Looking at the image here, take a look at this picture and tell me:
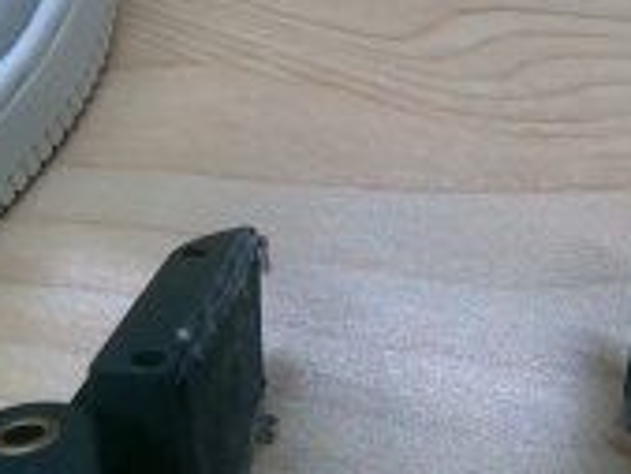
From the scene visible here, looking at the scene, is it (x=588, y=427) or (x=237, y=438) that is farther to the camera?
(x=588, y=427)

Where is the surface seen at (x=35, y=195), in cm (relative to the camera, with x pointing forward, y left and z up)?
(12.8, 4.2, 0.6)

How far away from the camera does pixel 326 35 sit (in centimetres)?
14.1

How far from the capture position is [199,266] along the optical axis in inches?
3.29

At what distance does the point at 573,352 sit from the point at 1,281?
8.1 cm

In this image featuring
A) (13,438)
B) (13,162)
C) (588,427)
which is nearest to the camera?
(13,438)

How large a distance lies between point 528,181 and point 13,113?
0.075m

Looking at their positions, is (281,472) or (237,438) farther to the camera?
(281,472)

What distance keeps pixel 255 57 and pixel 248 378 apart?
2.72 inches

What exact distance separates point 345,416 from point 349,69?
60mm

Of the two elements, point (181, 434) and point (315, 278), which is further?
point (315, 278)

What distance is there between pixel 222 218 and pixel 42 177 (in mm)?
29

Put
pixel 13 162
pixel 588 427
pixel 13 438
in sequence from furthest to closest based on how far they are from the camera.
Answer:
pixel 13 162, pixel 588 427, pixel 13 438

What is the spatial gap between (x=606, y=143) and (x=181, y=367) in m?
0.086

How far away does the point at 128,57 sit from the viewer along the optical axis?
14.1 centimetres

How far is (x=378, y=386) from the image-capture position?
4.22 inches

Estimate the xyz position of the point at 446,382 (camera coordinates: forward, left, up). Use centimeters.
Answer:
(10.7, -1.8, -1.9)

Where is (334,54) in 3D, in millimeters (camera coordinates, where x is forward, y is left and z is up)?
(139, -3, 31)

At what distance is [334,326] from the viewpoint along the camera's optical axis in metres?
0.112

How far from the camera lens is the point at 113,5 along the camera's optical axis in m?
0.140

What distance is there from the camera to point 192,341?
0.068 meters

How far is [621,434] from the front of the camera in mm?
101

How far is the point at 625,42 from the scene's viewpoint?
0.446 feet
